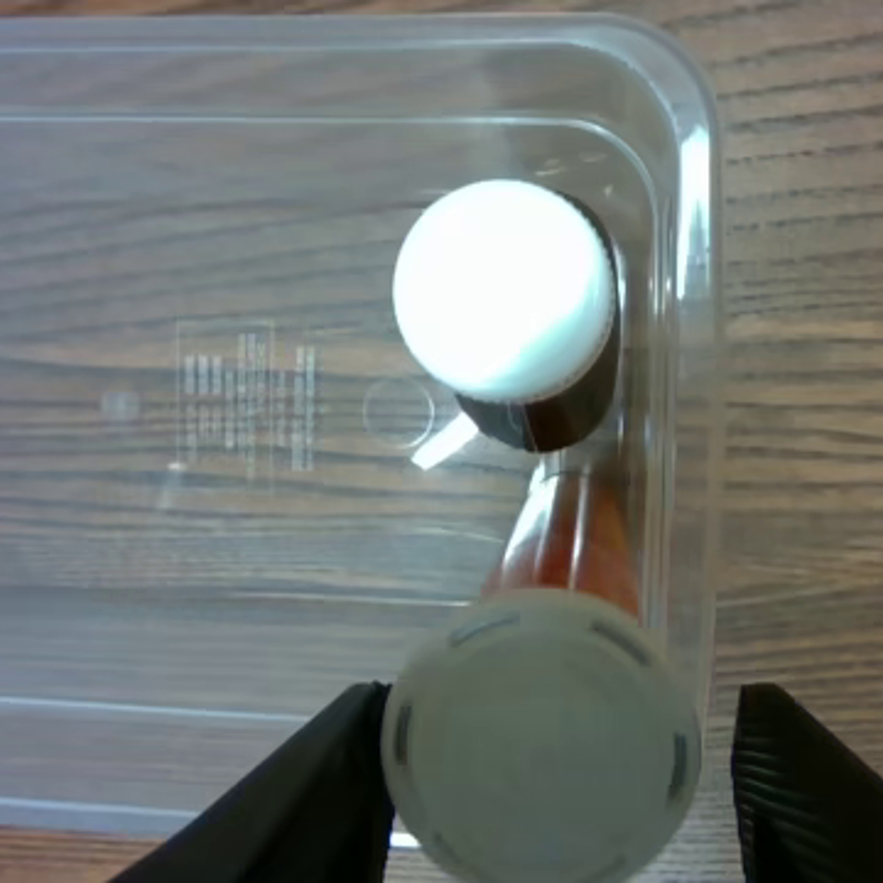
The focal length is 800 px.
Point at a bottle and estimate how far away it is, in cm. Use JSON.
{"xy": [506, 271], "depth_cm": 10.3}
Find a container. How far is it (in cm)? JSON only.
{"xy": [148, 501], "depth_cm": 23.5}
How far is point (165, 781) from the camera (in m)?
0.242
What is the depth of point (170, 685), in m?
0.239
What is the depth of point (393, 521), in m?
0.228
